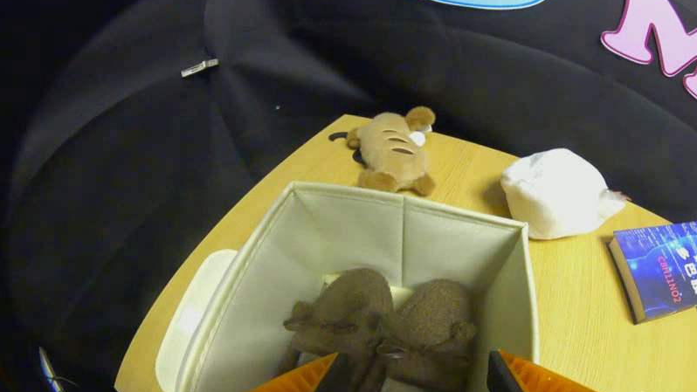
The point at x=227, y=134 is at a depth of 76.9 cm.
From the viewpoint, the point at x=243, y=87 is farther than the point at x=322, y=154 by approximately 15.5 cm.
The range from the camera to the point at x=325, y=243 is 27.6 cm.
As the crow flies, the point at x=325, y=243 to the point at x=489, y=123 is 47.9 cm.
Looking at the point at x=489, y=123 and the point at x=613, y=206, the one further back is the point at x=489, y=123.
